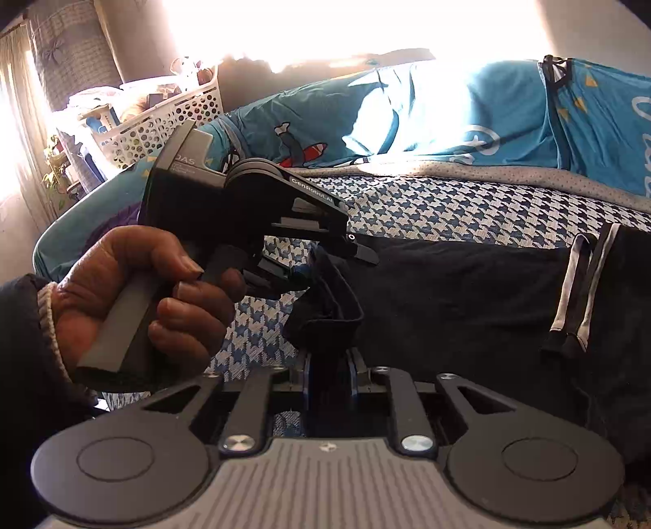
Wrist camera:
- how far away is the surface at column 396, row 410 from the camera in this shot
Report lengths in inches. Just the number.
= 2.7
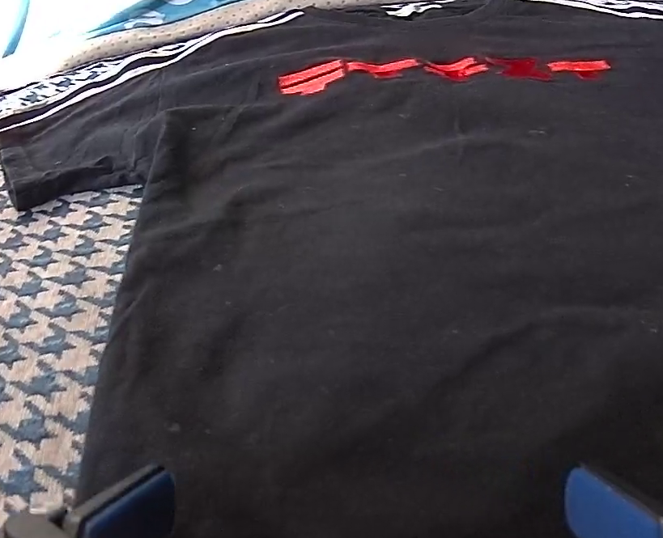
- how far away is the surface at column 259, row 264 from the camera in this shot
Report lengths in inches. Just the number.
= 9.3
